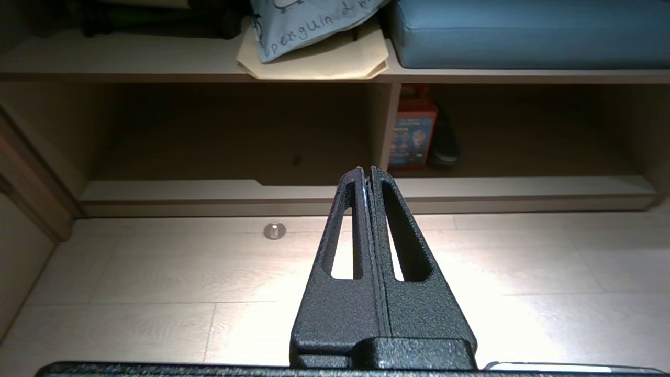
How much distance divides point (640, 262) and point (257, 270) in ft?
3.25

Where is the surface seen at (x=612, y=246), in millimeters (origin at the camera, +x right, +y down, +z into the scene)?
(747, 149, 909)

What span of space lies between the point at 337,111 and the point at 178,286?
2.359 feet

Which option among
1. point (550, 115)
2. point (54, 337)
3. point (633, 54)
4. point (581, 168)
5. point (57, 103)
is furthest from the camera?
point (550, 115)

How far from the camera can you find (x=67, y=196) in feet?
2.92

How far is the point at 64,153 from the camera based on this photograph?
85.9 centimetres

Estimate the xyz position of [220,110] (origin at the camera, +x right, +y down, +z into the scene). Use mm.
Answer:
(-393, -276, 1155)

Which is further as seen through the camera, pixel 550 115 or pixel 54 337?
pixel 550 115

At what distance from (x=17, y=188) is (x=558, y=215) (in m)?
1.39

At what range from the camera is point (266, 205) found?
0.92 m

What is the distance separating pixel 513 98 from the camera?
1.22 m

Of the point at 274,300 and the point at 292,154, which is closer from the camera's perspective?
the point at 274,300

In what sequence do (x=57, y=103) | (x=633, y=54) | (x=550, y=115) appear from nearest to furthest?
(x=633, y=54)
(x=57, y=103)
(x=550, y=115)

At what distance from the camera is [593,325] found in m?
0.76

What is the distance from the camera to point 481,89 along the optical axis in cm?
121.7

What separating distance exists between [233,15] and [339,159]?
1.513 ft

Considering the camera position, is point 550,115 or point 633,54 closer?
point 633,54

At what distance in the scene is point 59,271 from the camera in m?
0.83

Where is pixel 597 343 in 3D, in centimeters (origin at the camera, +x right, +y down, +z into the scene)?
(57.3, 33.5, 73.7)

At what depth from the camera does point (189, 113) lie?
1142 mm

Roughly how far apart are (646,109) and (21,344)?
5.515ft

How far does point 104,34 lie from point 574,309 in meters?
1.25

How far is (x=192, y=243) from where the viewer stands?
891 millimetres
